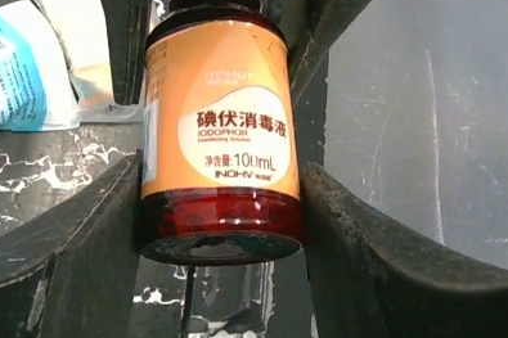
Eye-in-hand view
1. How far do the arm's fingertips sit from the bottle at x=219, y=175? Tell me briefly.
That's about 1.2 in.
